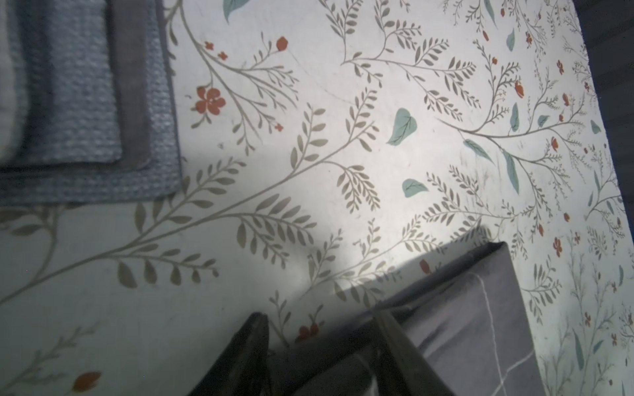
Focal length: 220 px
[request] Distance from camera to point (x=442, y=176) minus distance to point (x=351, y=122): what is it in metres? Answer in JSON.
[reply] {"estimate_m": 0.027}
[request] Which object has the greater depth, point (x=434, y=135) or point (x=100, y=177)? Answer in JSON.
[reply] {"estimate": "point (x=434, y=135)"}
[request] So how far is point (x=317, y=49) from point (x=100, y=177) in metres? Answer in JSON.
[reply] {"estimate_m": 0.117}
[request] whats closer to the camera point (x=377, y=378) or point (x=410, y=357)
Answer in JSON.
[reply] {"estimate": "point (x=410, y=357)"}
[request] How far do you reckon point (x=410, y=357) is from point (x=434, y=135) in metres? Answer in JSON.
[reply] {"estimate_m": 0.139}
